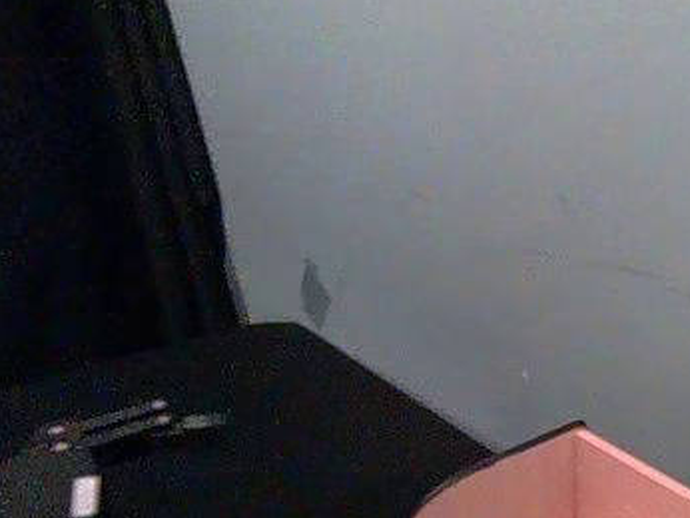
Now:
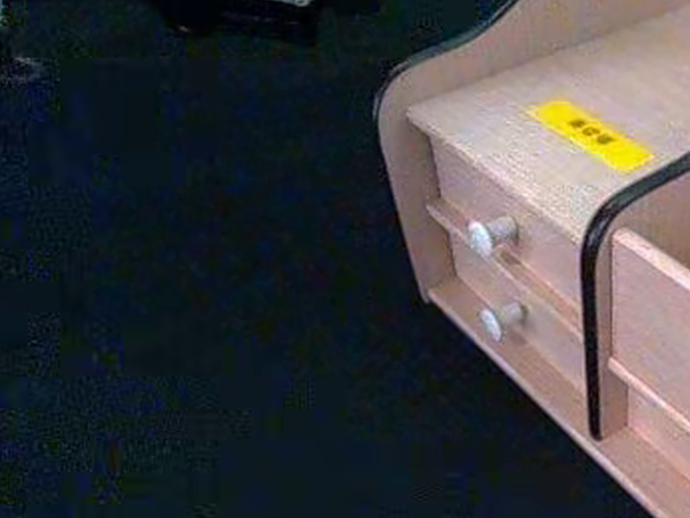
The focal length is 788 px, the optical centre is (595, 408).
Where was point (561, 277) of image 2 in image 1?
out of view
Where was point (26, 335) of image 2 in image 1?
out of view
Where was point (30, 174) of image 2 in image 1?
out of view
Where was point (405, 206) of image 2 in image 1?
out of view
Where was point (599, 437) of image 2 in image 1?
out of view
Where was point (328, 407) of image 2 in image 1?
out of view
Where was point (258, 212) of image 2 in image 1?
out of view
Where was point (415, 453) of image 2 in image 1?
out of view
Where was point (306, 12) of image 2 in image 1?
out of view
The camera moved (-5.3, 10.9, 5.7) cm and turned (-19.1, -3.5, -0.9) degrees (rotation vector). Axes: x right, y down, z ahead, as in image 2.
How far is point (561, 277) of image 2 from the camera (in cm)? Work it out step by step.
Same point in image 1: out of view, so can't triangulate
Estimated depth ~ 24.8 cm
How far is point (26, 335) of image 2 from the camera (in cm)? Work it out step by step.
Same point in image 1: out of view, so can't triangulate
Estimated depth ~ 31.8 cm
